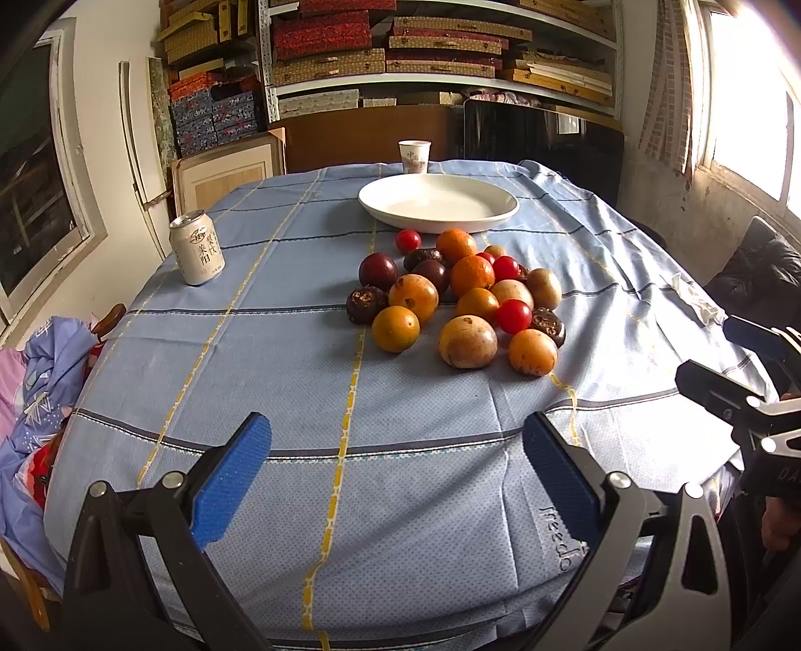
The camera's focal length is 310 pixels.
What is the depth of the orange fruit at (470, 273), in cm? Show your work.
Real size ≈ 4.3 cm
Endpoints: (450, 280), (492, 267)
Apparent size = √((492 − 450)² + (280 − 267)²) = 44 px
Distance from the camera = focal length × real size / apparent size = 310 × 4.3 / 44 = 30.3 cm
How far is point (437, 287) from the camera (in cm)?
29.5
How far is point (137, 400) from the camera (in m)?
0.213
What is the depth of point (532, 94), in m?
1.195
